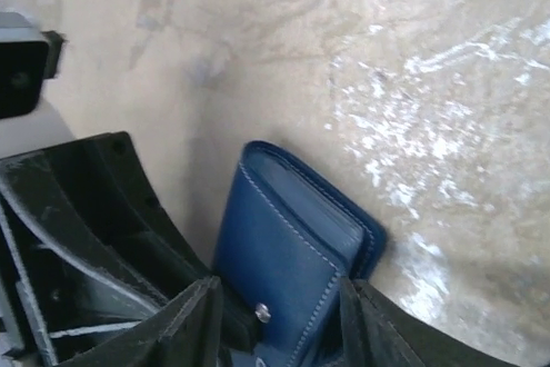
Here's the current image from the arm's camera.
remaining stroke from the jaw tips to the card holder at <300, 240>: 2.3 cm
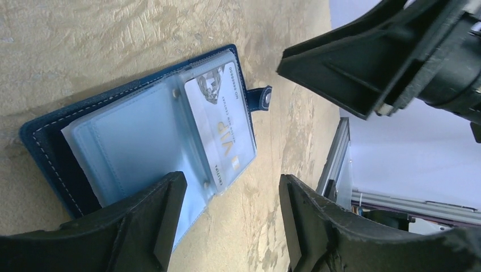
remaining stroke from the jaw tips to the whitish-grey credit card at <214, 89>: 5.7 cm
